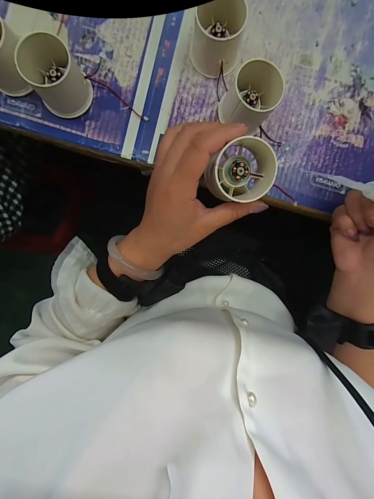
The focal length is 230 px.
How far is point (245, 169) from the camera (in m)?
0.18
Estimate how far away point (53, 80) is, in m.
0.21
